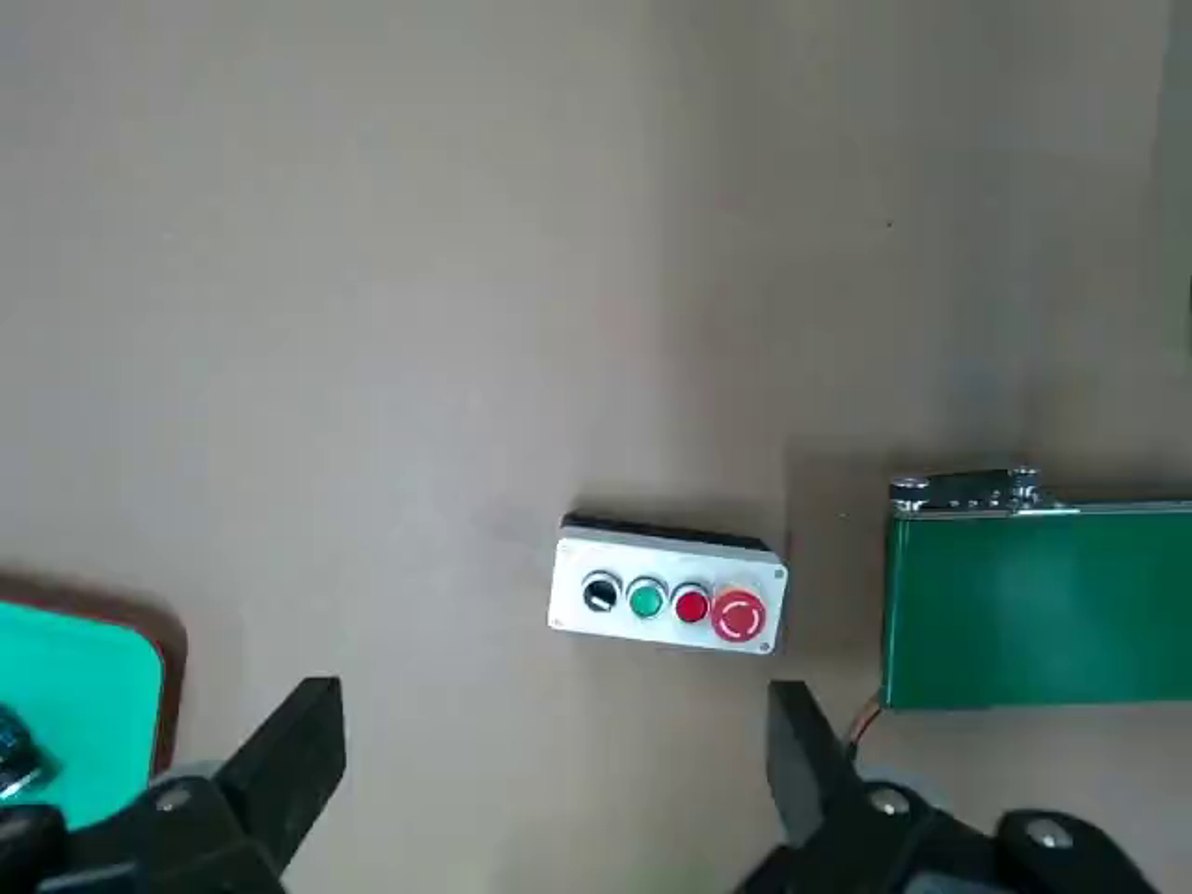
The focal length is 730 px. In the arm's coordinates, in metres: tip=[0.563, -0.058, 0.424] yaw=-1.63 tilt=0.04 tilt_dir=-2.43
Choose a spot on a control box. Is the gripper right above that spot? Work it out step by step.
Control box: at (630, 582)
Going straight down, the gripper lands at: (582, 438)
Error right in the image ≈ 0.035 m
Error up in the image ≈ -0.098 m
Image right, in the arm's axes = (cos(yaw), sin(yaw)) = (cos(-1.63), sin(-1.63)) = (-0.059, -0.998)
Image up, in the arm's axes = (-sin(yaw), cos(yaw)) = (0.998, -0.059)
Move = error right · image right + error up · image up = 0.035 · (-0.059, -0.998) + (-0.098) · (0.998, -0.059) = (-0.100, -0.029) m
Target = tip + move = (0.563, -0.058) + (-0.100, -0.029) = (0.463, -0.087) m
Distance to move = √((-0.100)² + (-0.029)²) = 0.104 m
Lined up (within 0.02 m)? 0.104 ≥ 0.02, so no
